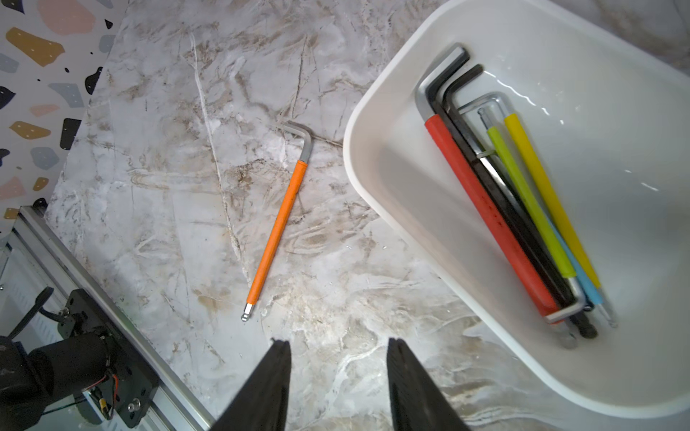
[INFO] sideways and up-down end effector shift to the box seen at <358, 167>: 0.5 inches right and 1.3 inches up
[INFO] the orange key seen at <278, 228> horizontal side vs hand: left
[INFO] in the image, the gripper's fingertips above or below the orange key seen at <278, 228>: below
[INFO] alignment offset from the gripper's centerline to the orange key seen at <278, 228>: 2.7 inches left and 1.7 inches down
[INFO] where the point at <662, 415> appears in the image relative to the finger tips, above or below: below
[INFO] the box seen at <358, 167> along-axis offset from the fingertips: 4.9 inches
